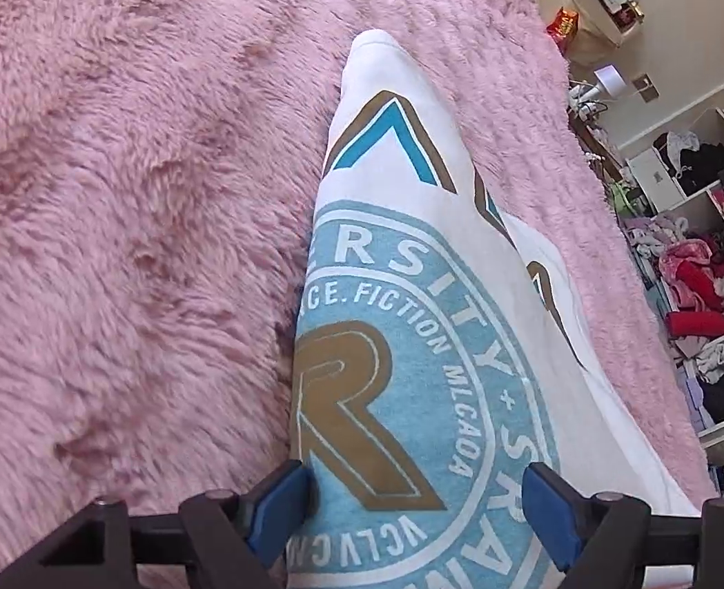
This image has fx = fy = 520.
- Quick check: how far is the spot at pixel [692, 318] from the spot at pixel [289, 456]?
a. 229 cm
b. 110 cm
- a
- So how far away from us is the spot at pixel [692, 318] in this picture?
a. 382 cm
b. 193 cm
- b
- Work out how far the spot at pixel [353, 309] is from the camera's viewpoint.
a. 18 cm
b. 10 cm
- a
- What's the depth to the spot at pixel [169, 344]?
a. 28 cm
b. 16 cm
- b
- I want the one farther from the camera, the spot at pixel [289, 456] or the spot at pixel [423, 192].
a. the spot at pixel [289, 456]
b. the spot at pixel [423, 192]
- b
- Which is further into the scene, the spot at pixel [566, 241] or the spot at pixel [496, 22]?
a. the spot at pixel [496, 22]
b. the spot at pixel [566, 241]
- a
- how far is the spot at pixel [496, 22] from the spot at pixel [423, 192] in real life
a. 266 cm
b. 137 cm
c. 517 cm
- b
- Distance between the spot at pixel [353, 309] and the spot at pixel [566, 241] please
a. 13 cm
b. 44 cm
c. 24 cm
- b
